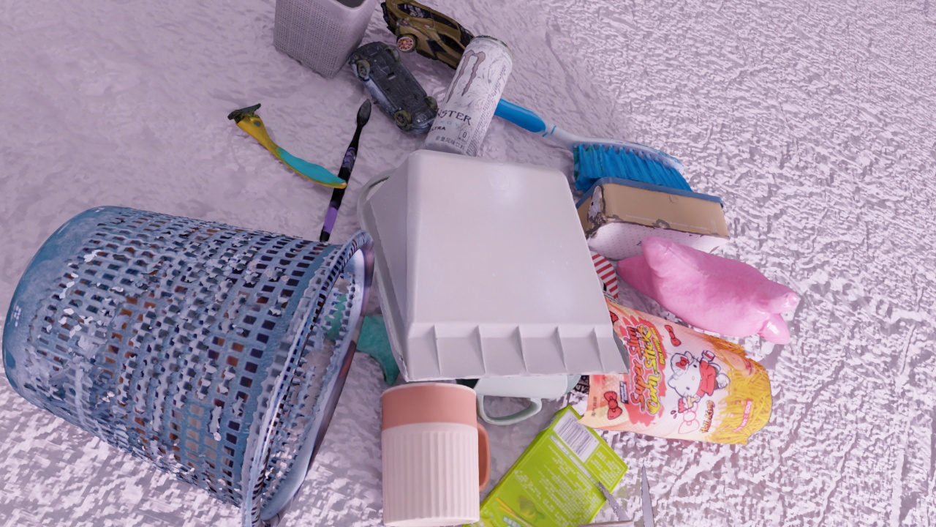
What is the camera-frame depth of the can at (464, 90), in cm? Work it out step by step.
Edge pixels: (498, 39), (449, 152)
Actual span parallel to the image plane ≈ 13.7 cm
Span in the image = √((498 - 449)² + (152 - 39)²) = 123 px
Focal length ≈ 670 px
Distance = focal length × actual span / span in the image = 670 × 13.7 / 123 = 74.6 cm
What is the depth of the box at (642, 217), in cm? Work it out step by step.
Edge pixels: (580, 220), (722, 208)
Actual span parallel to the image plane ≈ 16.4 cm
Span in the image = √((722 - 580)² + (220 - 208)²) = 143 px
Distance = focal length × actual span / span in the image = 670 × 16.4 / 143 = 76.8 cm
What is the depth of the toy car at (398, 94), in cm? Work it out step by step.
Edge pixels: (361, 45), (427, 132)
Actual span parallel to the image plane ≈ 12.3 cm
Span in the image = √((427 - 361)² + (132 - 45)²) = 109 px
Distance = focal length × actual span / span in the image = 670 × 12.3 / 109 = 75.6 cm
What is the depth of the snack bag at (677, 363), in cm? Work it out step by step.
Edge pixels: (590, 375), (770, 416)
Actual span parallel to the image plane ≈ 18.7 cm
Span in the image = √((770 - 590)² + (416 - 375)²) = 185 px
Distance = focal length × actual span / span in the image = 670 × 18.7 / 185 = 67.7 cm
